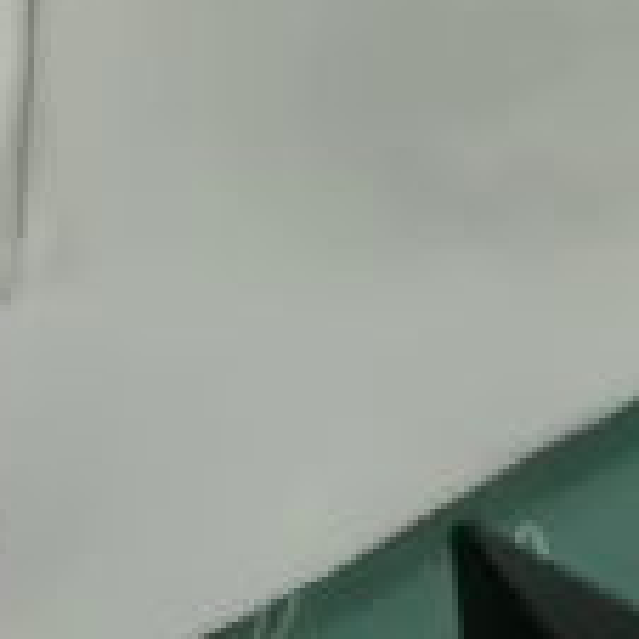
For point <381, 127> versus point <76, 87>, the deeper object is point <76, 87>.
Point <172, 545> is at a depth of 12.3 inches.
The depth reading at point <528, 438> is 10.0 inches.
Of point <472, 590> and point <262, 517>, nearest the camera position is point <472, 590>.
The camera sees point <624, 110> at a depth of 9.0 inches.
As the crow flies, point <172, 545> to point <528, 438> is 4.0 inches.
